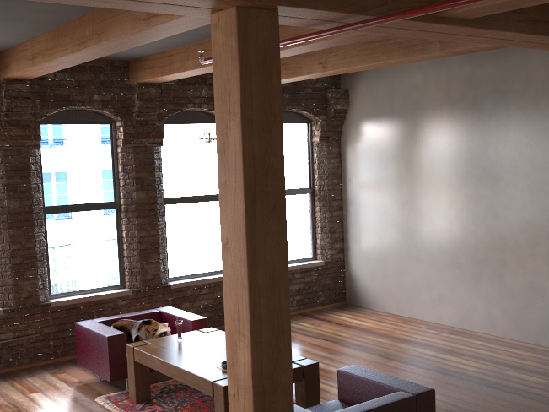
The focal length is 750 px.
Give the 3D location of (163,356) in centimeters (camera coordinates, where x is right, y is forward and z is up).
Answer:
(-95, 649, -129)

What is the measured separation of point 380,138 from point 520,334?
3.26 meters

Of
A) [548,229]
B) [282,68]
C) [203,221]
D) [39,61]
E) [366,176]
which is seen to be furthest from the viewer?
[366,176]

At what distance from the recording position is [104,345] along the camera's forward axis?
23.7ft

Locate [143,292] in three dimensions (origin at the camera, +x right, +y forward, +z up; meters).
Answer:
(-1.57, 9.17, -1.05)

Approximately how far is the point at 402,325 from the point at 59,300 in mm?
4178

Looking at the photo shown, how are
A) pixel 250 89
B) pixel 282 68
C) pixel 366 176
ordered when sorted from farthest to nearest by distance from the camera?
pixel 366 176 → pixel 282 68 → pixel 250 89

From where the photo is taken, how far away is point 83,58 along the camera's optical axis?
260 inches

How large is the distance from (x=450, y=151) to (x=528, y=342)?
2466mm

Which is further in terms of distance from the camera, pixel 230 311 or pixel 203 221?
pixel 203 221

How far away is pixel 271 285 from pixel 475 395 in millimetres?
3156

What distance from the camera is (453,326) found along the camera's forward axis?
30.4 feet

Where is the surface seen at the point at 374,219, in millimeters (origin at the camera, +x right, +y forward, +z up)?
(1390, 10358, -194)

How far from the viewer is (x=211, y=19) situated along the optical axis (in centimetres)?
444

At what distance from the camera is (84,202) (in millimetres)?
8934

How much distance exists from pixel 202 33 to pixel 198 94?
2.42m

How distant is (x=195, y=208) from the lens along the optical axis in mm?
9728

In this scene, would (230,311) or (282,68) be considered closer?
(230,311)

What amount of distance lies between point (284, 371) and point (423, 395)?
1130 mm

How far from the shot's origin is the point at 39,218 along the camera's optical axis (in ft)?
27.9

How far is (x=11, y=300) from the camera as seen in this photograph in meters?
8.34

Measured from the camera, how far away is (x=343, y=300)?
11.0 meters

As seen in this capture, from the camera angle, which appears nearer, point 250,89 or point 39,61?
point 250,89
